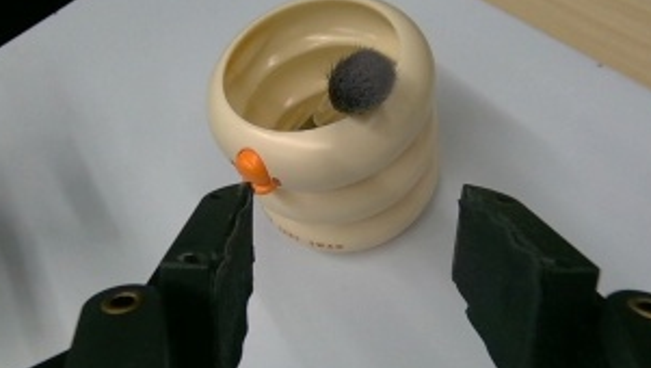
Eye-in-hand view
Query: depth check: pixel (x=645, y=330) beyond pixel (x=626, y=241)?
Result: No.
Query: If you measured from the camera, how much farther would pixel (x=457, y=27) be than pixel (x=340, y=55)?
Result: About 8.0 cm.
Query: I want to know how far pixel (x=422, y=81) is from the camera.
Result: About 19.3 cm.
Query: Estimate, in the real 3D scene, the distance from pixel (x=645, y=330) to pixel (x=422, y=81).
Result: About 14.4 cm.
